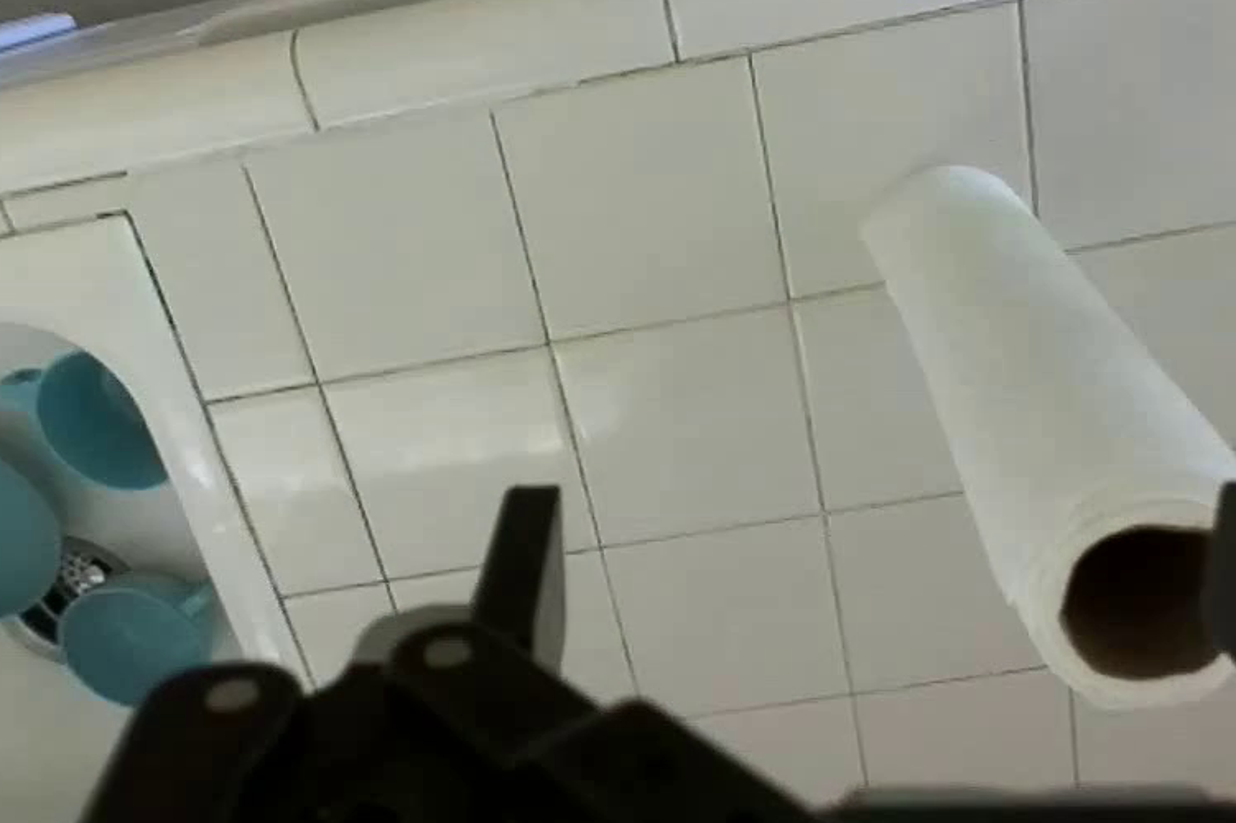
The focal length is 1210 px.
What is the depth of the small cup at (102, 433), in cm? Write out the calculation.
Actual span ~ 9.6 cm
Edge pixels: (37, 369), (155, 484)
Span in pixels = sqrt((155 - 37)**2 + (484 - 369)**2) = 165 px
Distance = focal length * actual span / span in pixels = 1210 * 9.6 / 165 = 70.4 cm
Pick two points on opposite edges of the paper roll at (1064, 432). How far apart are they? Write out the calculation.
Actual span ~ 6.1 cm
Edge pixels: (960, 473), (1179, 388)
Span in pixels = sqrt((1179 - 960)**2 + (473 - 388)**2) = 235 px
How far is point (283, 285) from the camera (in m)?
0.546
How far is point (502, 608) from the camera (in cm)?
12.6
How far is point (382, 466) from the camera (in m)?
0.582
